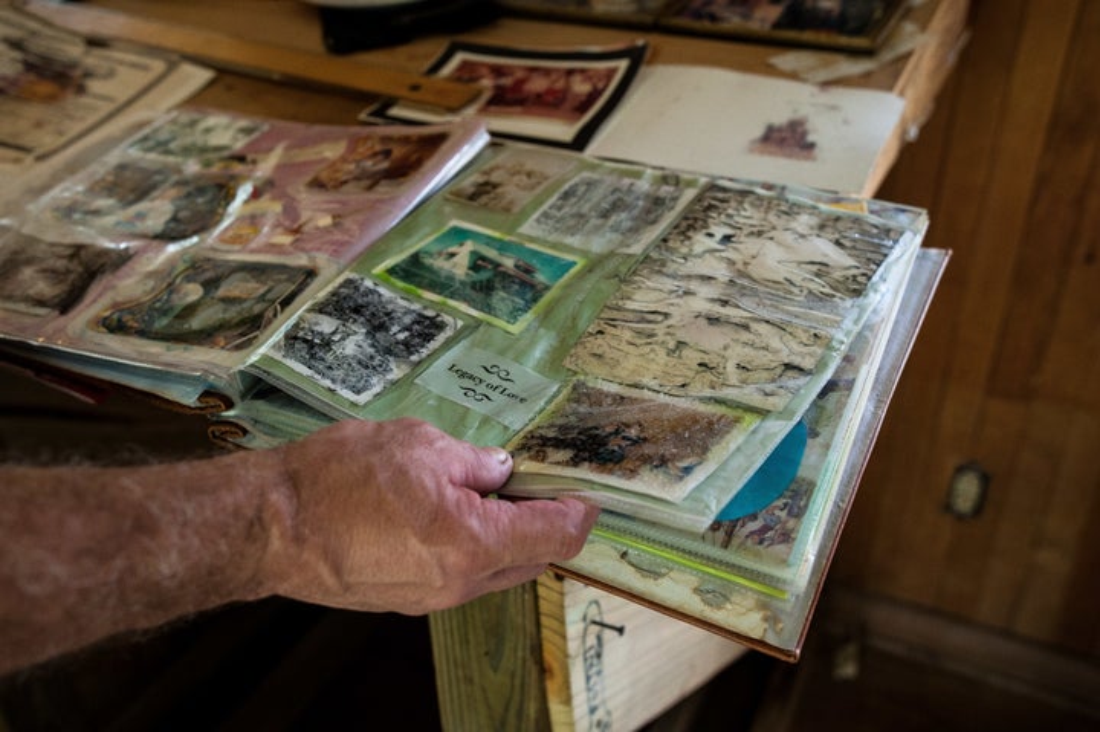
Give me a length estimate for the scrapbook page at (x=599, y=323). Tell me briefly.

Estimated 28.6 cm.

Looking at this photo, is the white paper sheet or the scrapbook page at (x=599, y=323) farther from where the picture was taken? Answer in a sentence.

I think the white paper sheet.

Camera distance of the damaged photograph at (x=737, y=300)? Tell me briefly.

71.0 cm from the camera.

